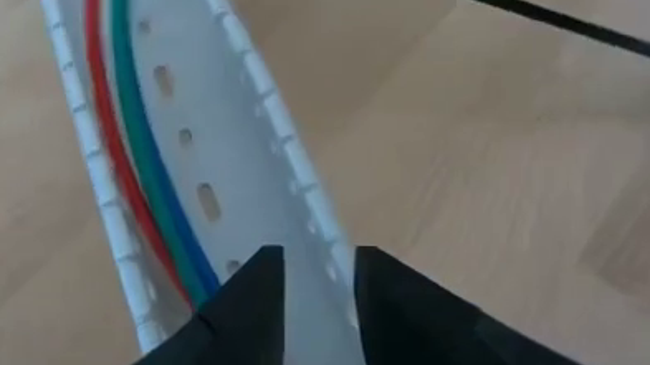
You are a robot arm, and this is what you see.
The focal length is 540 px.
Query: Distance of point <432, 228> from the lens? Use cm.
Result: Roughly 17.8cm.
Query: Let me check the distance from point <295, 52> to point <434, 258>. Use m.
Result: 0.089m
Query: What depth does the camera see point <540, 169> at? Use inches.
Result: The depth is 7.4in.
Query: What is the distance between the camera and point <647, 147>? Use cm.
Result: About 19.6cm from the camera.
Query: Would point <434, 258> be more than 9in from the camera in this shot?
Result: No.
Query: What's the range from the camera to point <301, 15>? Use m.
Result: Depth: 0.205m.
